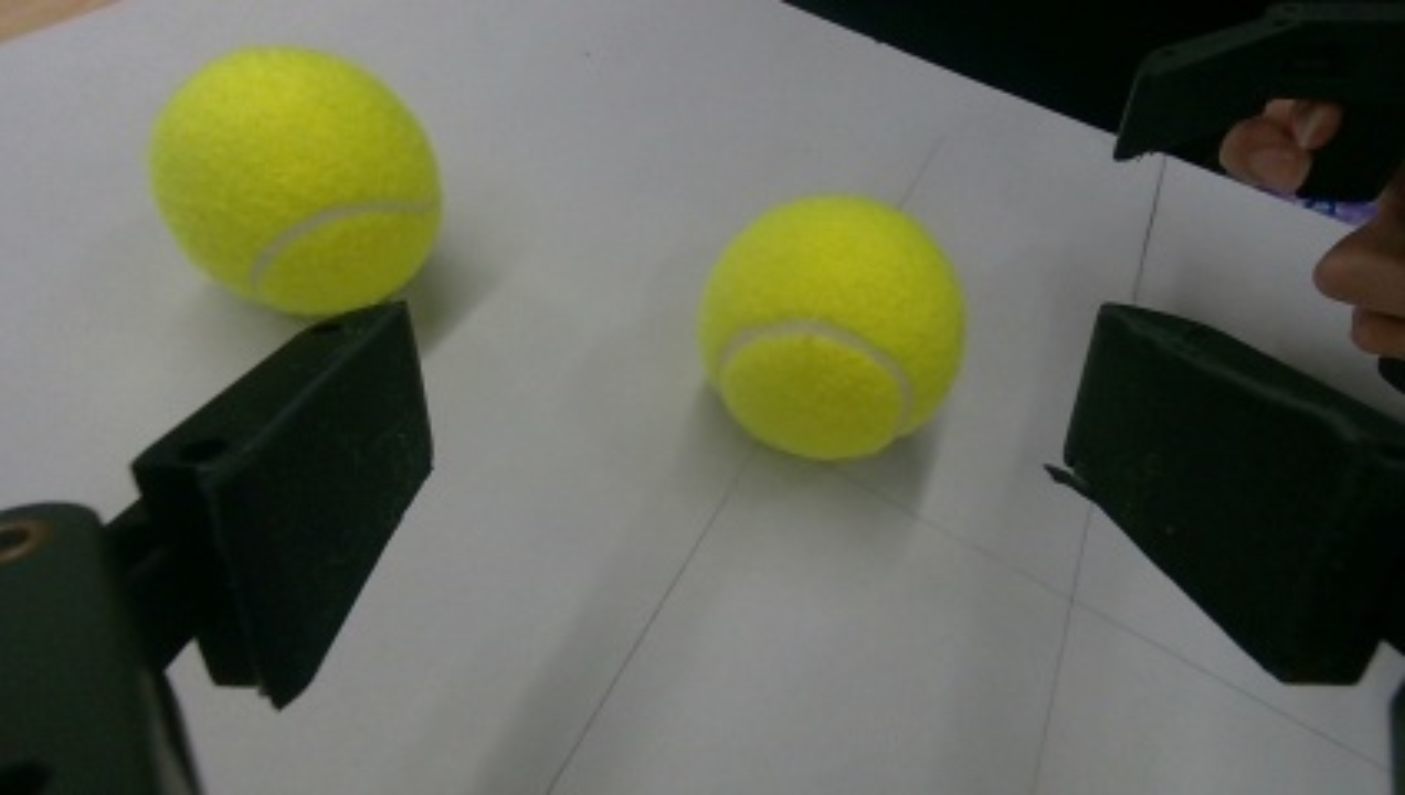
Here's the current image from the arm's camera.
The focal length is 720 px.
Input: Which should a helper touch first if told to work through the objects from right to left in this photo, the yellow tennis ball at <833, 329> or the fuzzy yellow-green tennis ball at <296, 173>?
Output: the yellow tennis ball
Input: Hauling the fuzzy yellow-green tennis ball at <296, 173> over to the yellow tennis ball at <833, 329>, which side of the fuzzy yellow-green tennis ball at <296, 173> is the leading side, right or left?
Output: right
